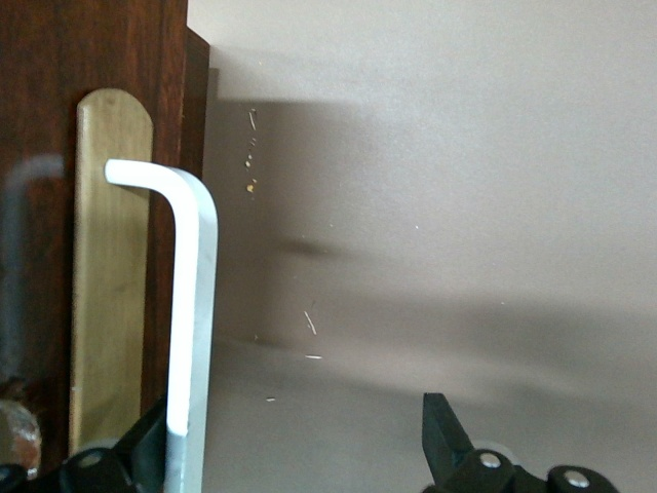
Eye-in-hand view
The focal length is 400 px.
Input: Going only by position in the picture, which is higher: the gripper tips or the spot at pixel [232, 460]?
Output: the gripper tips
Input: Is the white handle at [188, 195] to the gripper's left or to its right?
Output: left
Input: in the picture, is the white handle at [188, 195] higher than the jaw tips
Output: yes
